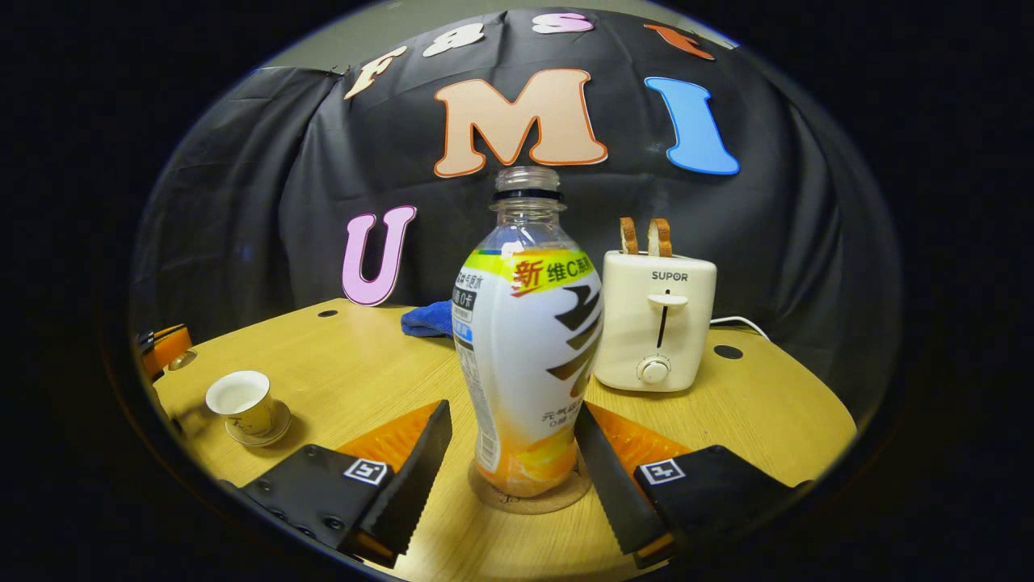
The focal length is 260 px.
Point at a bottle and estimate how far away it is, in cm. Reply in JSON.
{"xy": [526, 292], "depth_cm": 8.3}
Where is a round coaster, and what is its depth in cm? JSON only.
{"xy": [569, 487], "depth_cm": 12.5}
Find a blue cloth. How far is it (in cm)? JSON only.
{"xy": [429, 320], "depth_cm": 38.1}
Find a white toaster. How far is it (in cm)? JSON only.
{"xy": [658, 288], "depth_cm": 20.7}
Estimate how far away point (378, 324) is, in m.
0.466
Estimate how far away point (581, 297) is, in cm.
8.7
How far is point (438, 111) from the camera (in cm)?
45.4
